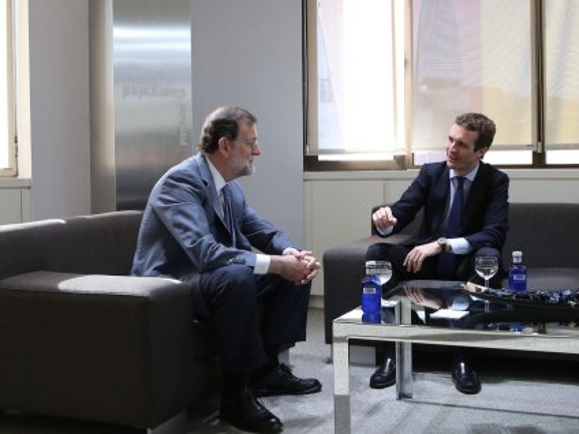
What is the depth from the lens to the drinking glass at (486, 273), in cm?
282.4
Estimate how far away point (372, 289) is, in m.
2.525
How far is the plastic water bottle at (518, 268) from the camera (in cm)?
290.0
